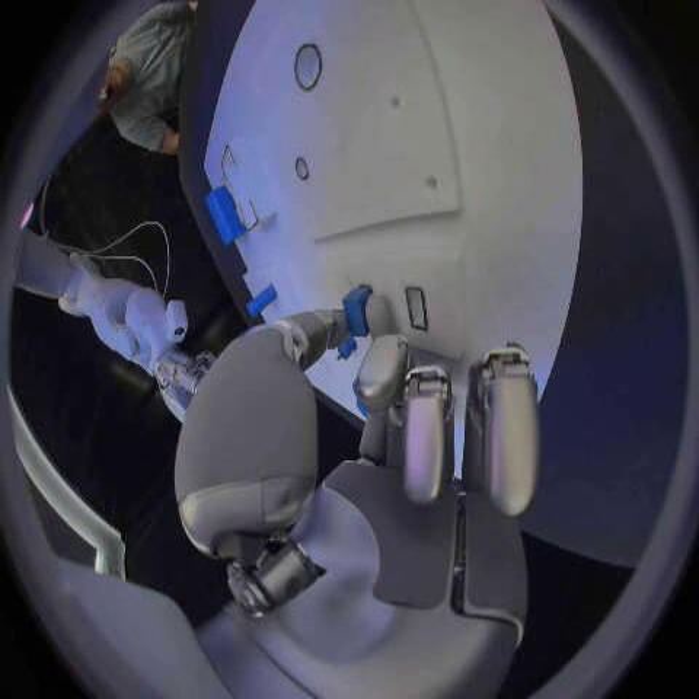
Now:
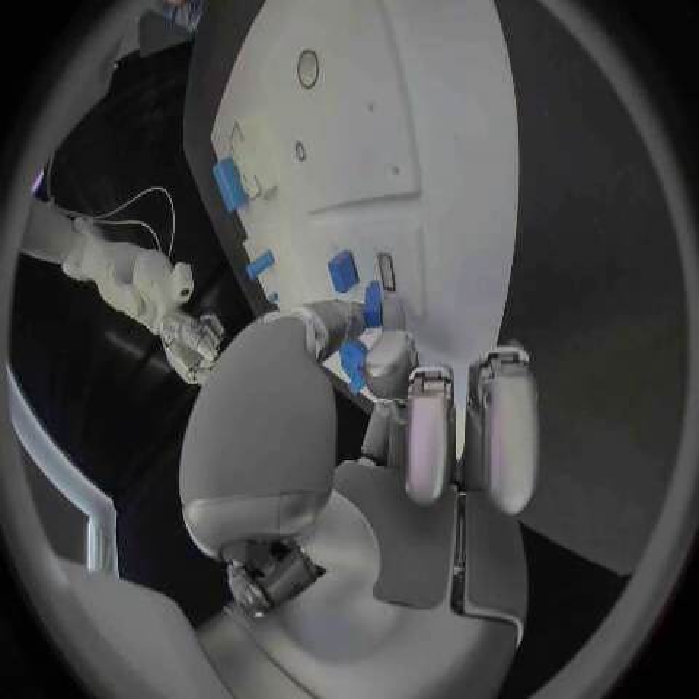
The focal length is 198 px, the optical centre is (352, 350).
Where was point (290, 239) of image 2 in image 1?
[294, 272]
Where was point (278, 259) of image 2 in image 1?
[281, 295]
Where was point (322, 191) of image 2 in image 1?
[332, 214]
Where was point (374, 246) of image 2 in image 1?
[401, 278]
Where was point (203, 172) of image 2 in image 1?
[199, 203]
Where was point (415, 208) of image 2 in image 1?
[454, 230]
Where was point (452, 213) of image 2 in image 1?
[501, 234]
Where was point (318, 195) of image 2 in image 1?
[327, 220]
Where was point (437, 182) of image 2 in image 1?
[483, 197]
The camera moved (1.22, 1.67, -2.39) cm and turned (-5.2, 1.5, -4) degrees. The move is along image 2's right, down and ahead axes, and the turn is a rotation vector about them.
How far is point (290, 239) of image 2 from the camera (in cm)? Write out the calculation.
In image 1: (294, 272)
Lens distortion: too large to triangulate
Estimated depth ≈ 20.8 cm
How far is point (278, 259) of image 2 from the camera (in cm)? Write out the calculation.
In image 1: (281, 295)
Lens distortion: too large to triangulate
Estimated depth ≈ 25.2 cm
